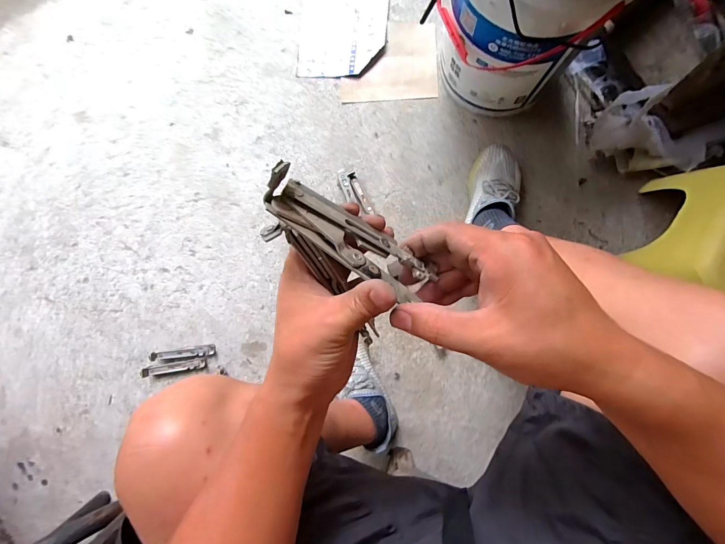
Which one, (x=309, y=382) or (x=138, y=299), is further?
(x=138, y=299)

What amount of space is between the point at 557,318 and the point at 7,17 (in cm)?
149.0

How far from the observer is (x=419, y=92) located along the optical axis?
828 millimetres

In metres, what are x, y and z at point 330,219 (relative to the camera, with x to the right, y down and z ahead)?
(-0.023, -0.038, 0.250)

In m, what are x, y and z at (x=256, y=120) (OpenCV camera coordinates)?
(-0.263, -0.374, 0.861)

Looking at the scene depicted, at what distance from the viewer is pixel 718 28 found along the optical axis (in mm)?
702

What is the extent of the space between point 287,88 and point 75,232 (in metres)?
0.643

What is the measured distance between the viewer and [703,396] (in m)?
0.202

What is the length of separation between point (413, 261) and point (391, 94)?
696mm

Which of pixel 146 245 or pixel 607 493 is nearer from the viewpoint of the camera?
pixel 607 493

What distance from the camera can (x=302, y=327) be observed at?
258 mm

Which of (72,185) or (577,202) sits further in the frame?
(72,185)

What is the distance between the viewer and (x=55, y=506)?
81.0cm

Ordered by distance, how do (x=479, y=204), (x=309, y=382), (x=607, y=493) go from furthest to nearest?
1. (x=479, y=204)
2. (x=607, y=493)
3. (x=309, y=382)

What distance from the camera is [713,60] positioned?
590 mm

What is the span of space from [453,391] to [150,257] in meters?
0.784

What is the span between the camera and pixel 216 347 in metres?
0.815

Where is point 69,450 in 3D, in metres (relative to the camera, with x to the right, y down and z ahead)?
(-0.693, 0.421, 0.823)

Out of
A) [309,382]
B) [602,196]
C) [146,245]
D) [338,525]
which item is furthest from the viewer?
[146,245]

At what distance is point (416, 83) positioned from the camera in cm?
83.0

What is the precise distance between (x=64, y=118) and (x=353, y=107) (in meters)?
0.752

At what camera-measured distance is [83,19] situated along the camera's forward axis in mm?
928

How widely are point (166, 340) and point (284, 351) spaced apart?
2.326ft
